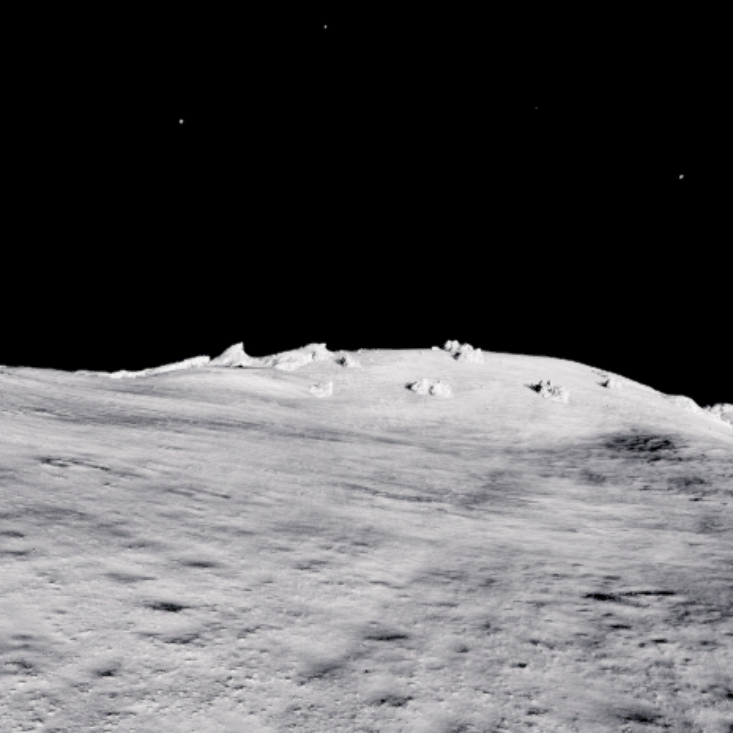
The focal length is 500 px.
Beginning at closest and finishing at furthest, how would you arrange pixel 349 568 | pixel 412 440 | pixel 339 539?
pixel 349 568
pixel 339 539
pixel 412 440

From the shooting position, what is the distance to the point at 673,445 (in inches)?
2420

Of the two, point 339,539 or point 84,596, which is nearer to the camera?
point 84,596

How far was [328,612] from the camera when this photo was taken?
9.34 m

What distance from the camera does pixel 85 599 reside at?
26.2 ft

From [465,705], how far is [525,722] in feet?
2.77

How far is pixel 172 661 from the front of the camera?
6827 mm

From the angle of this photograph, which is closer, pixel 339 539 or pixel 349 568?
pixel 349 568

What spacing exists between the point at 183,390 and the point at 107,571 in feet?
169

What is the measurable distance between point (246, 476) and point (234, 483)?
4.31 feet

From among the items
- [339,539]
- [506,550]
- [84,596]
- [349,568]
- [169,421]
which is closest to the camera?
[84,596]

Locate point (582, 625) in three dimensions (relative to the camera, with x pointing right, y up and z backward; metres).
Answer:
(4.69, -5.69, -10.59)

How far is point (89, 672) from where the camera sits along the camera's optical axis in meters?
6.22

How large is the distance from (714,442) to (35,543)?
258 feet

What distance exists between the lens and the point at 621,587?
13.6 metres

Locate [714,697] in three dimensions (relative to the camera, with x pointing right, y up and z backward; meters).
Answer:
(5.94, -5.70, -8.25)

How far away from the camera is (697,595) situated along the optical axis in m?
13.6

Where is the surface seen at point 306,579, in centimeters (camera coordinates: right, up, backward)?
(-134, -477, -1066)

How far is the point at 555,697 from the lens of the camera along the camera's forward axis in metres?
7.55

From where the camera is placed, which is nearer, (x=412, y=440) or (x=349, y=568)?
(x=349, y=568)

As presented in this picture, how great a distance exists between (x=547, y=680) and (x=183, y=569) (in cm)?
714

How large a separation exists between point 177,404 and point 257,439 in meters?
16.3

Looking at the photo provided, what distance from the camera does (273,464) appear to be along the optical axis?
22160mm
